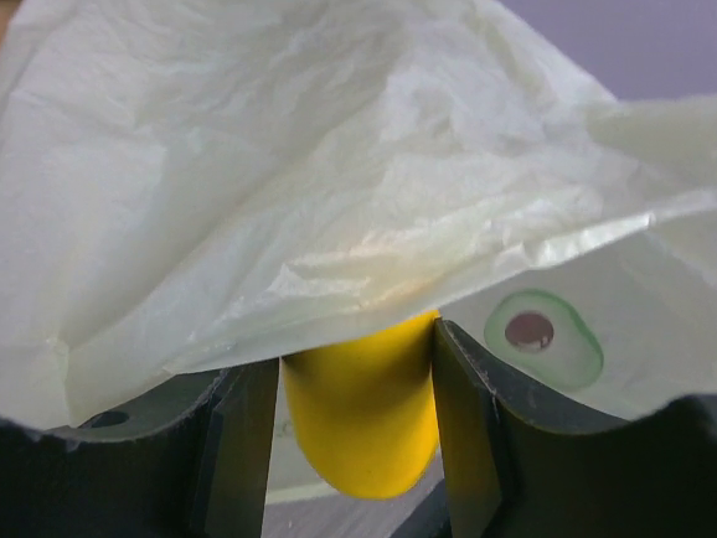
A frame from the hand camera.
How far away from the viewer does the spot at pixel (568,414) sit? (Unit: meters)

0.076 meters

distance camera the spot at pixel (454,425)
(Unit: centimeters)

10.7 centimeters

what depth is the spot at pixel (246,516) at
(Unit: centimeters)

9.9 centimeters

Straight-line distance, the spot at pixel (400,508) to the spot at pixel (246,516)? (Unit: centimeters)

30.2 centimeters

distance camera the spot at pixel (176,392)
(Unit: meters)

0.089 meters

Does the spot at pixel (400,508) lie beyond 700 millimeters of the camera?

no

